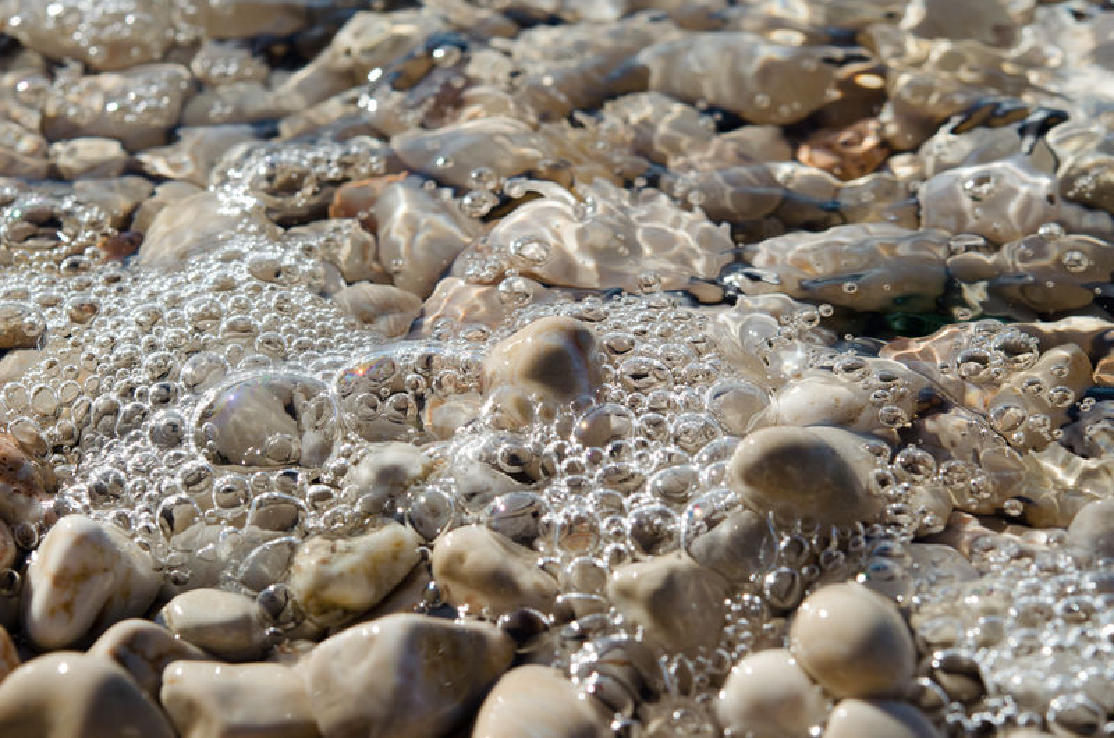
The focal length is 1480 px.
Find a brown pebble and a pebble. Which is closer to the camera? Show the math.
Brown pebble: at (845, 149), depth ≈ 51.0 cm
Pebble: at (805, 474), depth ≈ 35.1 cm
Comparison: 35.1 < 51.0
Answer: pebble
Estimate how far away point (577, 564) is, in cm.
36.2
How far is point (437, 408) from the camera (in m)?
0.41
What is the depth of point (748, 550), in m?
0.35
